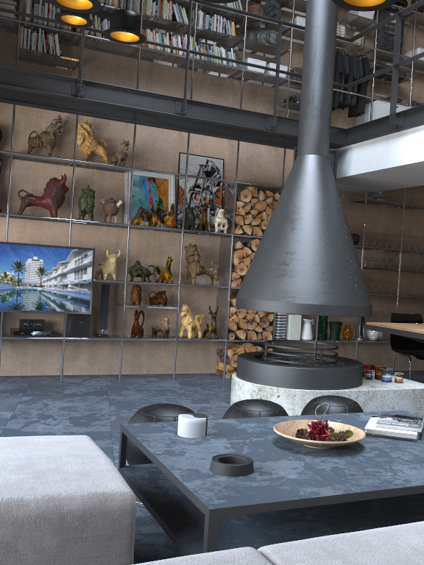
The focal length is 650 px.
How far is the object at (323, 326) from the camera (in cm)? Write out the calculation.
Edge pixels: (323, 315), (322, 340)
Real size ≈ 29.6 cm
Size in the image = √((323 − 322)² + (340 − 315)²) = 25 px
Depth = focal length × real size / size in the image = 650 × 29.6 / 25 = 769.6 cm
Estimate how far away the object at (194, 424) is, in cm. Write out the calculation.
Edge pixels: (177, 425), (207, 425)
Real size ≈ 12.7 cm
Size in the image = 207 − 177 = 30 px
Depth = focal length × real size / size in the image = 650 × 12.7 / 30 = 275.2 cm
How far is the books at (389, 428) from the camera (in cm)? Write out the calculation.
Edge pixels: (366, 424), (418, 435)
Real size ≈ 25.5 cm
Size in the image = √((418 − 366)² + (435 − 424)²) = 53 px
Depth = focal length × real size / size in the image = 650 × 25.5 / 53 = 312.7 cm
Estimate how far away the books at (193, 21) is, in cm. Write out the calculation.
Edge pixels: (193, 7), (194, 32)
Real size ≈ 26.2 cm
Size in the image = √((194 − 193)² + (32 − 7)²) = 25 px
Depth = focal length × real size / size in the image = 650 × 26.2 / 25 = 681.2 cm
